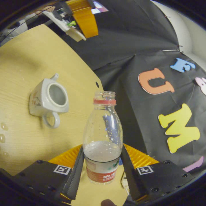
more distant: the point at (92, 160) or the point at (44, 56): The point at (44, 56).
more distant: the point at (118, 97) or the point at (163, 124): The point at (118, 97).
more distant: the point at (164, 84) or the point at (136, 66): The point at (136, 66).
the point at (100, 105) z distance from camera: 111 mm.
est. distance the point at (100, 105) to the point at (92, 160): 85 mm.
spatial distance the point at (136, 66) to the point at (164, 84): 348 mm.
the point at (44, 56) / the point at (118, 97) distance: 633 mm.
